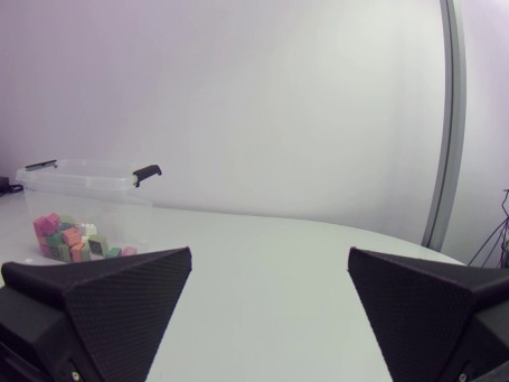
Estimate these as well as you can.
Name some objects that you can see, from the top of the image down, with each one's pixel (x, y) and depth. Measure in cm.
1. clear plastic bin: [79, 210], 32.9 cm
2. colored toy block: [71, 236], 34.7 cm
3. colored toy block: [97, 244], 35.3 cm
4. colored toy block: [75, 251], 35.5 cm

